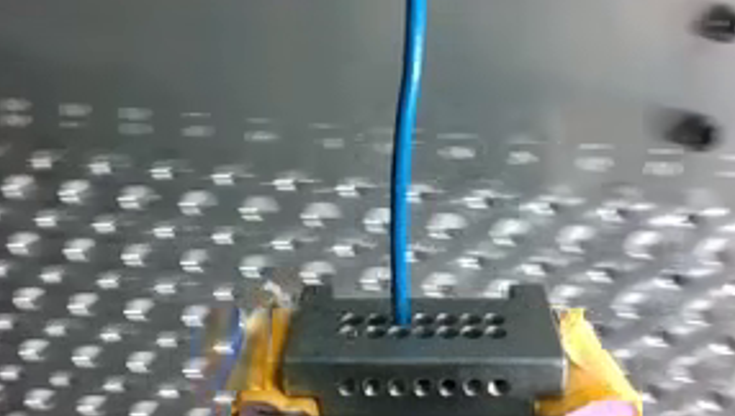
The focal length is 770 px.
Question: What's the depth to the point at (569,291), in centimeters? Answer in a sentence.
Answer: The distance between the lens and the point at (569,291) is 23.7 cm.

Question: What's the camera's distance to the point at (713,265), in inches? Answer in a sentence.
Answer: The depth of the point at (713,265) is 8.9 in.

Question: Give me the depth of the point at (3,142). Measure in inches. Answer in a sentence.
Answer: The point at (3,142) is at a depth of 10.1 in.

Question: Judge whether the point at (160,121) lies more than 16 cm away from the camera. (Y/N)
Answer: Y

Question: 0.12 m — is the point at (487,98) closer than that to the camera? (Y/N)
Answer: N

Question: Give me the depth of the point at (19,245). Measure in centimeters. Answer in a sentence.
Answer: The range from the camera to the point at (19,245) is 26.7 cm.

